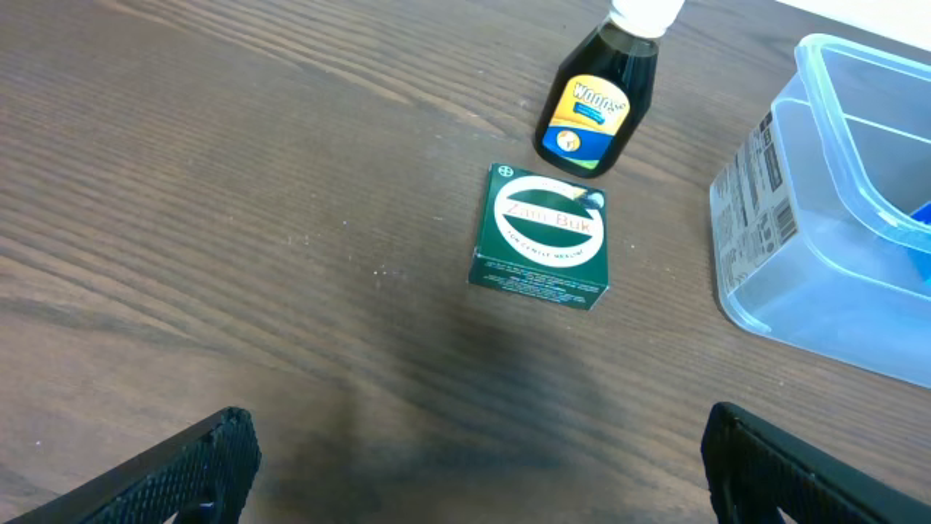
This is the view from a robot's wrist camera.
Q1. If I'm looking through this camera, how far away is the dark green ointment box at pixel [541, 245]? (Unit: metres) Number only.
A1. 0.224

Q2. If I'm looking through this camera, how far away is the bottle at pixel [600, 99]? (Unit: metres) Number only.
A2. 0.249

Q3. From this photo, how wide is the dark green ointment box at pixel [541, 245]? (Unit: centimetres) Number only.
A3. 6.3

